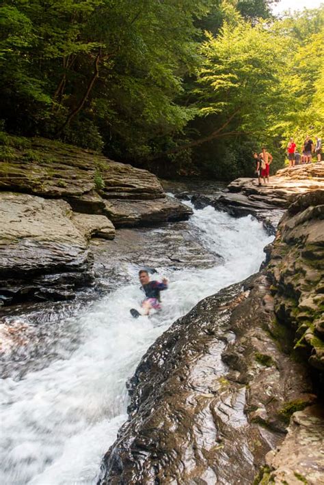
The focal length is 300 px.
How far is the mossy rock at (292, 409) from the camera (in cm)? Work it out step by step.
Edge pixels: (283, 421), (308, 400)
Physical span ≈ 25.5 cm
Apparent span = √((308 − 283)² + (421 − 400)²) = 33 px
Distance from the camera = focal length × physical span ÷ apparent span = 300 × 25.5 ÷ 33 = 231.8 cm
